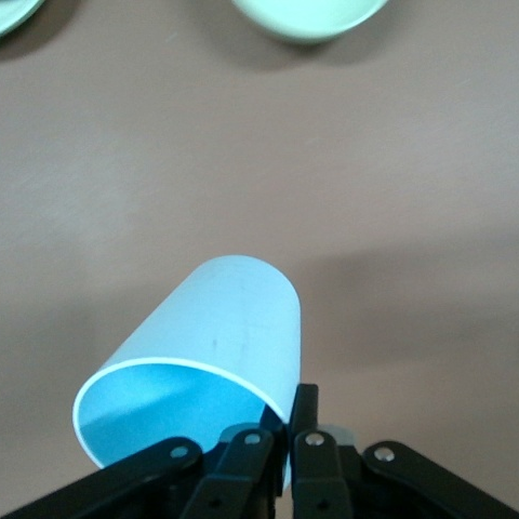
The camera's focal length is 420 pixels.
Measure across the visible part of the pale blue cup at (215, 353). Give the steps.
Actual span ≈ 8.1 cm
Edges: (75, 401), (300, 324)
Span in pixels = sqrt((300 - 75)^2 + (401 - 324)^2) = 238 px
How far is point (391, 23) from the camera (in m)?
0.35
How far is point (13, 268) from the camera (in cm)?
32.6
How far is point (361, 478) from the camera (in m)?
0.11
